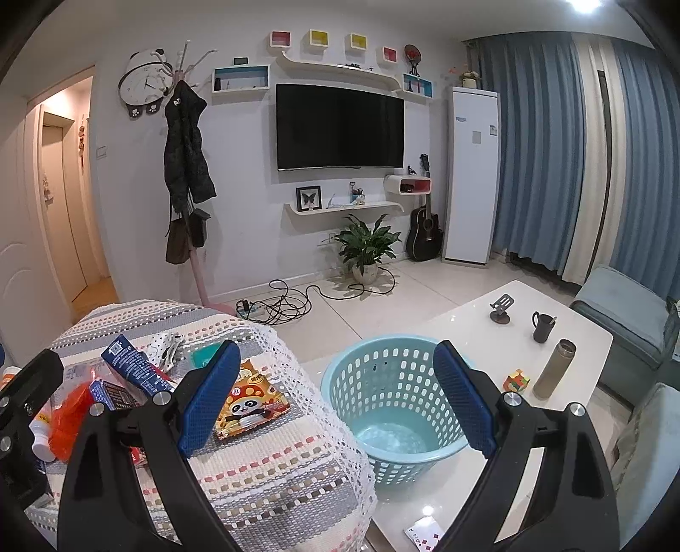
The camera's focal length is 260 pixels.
Question: Compute the depth of pixel 253,113 in camera coordinates.
Answer: Around 1.43 m.

Question: How much further from the camera does pixel 182,213 appear to be than pixel 368,476?
Answer: Around 1.01 m.

Question: Q: distance between pixel 429,112 and pixel 453,145?
Answer: Around 0.43 m.

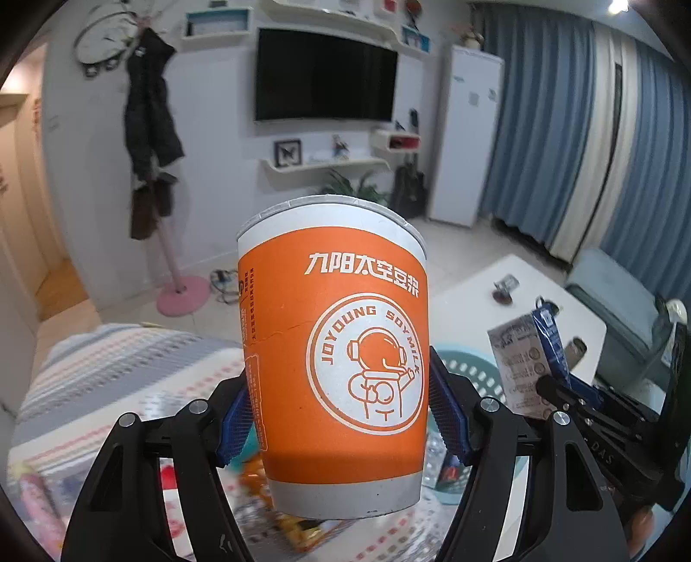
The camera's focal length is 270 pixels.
Question: Compute the depth of pixel 542,174 in camera coordinates.
Answer: Around 1.70 m.

Question: How much further from the camera does pixel 558,187 appear to be than pixel 312,348?
Answer: Around 1.53 m.

Question: Q: distance between pixel 198,439 and pixel 312,348?
Answer: Around 0.04 m.

